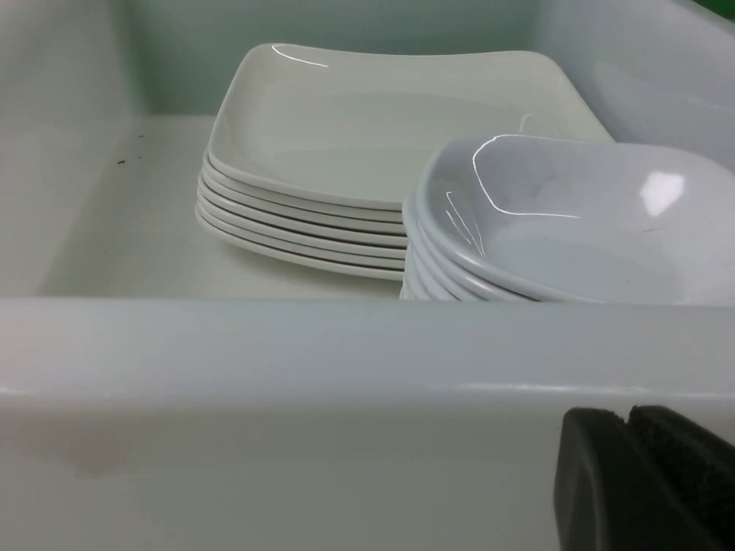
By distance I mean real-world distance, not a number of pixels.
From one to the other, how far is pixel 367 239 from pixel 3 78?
0.669 ft

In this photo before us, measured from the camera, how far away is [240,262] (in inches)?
15.72

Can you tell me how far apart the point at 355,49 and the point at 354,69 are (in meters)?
0.044

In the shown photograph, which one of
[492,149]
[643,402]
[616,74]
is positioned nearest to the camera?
[643,402]

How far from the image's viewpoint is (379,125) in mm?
473

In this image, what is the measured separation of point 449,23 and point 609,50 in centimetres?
15.2

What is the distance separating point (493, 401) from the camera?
11.5 centimetres

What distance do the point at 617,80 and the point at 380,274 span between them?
20.0 centimetres

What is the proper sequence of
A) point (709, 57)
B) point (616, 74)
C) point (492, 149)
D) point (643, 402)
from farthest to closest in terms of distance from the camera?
point (616, 74)
point (709, 57)
point (492, 149)
point (643, 402)

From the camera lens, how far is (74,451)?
0.118 meters

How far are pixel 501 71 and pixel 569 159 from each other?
0.266 meters

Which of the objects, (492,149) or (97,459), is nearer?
(97,459)

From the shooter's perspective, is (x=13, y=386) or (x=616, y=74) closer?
(x=13, y=386)

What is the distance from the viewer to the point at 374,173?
0.419 m

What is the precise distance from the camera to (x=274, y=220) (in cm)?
36.4

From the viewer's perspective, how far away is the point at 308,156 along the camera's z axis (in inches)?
17.12

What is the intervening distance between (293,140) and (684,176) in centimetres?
24.6

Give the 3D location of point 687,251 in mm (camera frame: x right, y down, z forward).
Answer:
(115, -9, 252)

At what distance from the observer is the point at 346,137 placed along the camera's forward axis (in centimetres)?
45.5

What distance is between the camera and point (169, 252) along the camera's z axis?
40.4 cm

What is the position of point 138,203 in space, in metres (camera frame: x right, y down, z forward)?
(-0.152, -0.047, 0.455)

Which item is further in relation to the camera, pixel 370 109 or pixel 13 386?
pixel 370 109

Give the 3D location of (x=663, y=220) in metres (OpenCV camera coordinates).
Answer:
(0.112, -0.021, 0.266)
